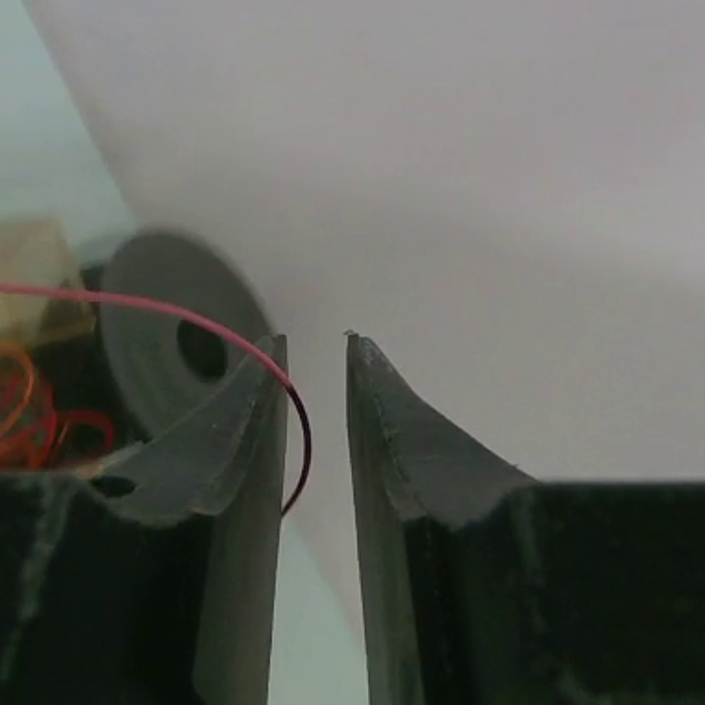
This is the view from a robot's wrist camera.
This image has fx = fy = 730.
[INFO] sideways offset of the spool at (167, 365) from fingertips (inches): left 4.2
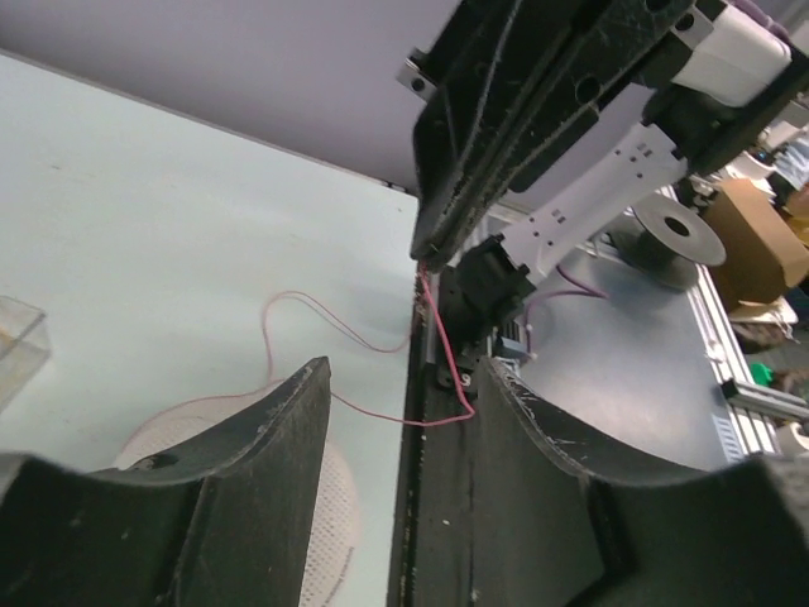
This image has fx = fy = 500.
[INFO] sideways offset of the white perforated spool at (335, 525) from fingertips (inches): left 2.3
